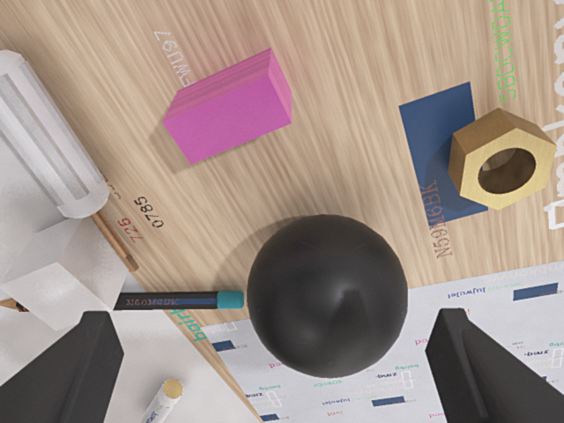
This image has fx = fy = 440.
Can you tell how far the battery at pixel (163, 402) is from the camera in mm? about 284 mm
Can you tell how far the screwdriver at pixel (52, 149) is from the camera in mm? about 159 mm
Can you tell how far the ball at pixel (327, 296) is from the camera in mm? about 152 mm
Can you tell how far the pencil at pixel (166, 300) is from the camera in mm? about 228 mm
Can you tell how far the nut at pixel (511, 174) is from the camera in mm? about 177 mm
